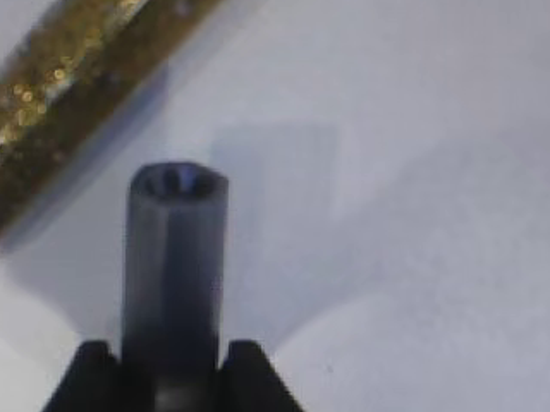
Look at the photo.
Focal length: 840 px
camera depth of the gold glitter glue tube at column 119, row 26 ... 3.5 in
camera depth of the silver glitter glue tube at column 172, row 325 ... 4.0 in
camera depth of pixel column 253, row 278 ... 4.8 in
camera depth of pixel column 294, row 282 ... 4.9 in
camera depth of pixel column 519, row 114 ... 4.5 in
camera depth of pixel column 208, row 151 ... 4.4 in
